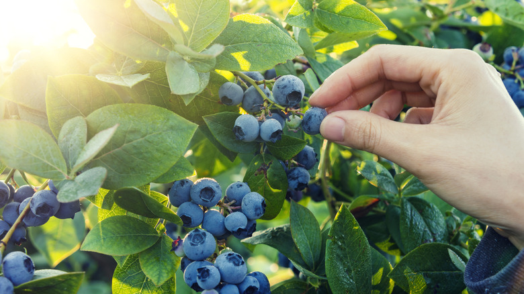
Out of the ripe blue blueberry at (231, 267) and the spot at pixel (351, 11), the one further from the camera is the spot at pixel (351, 11).
The estimated distance from the ripe blue blueberry at (231, 267) to the green leaf at (138, 143) is 3 inches.
By my estimate, the green leaf at (138, 143) is 8 inches from the camera.
The real-world distance between the spot at pixel (165, 45) and the spot at pixel (504, 121) is approximately 7 inches.
Taking depth into account, the spot at pixel (394, 146) and the spot at pixel (351, 11) are 3 inches apart.
The range from the camera to the spot at pixel (504, 121) is 10 inches.
In this image, the depth of the spot at pixel (394, 146) is roughly 10 inches.
The range from the camera to the spot at pixel (165, 45) is 9 inches.
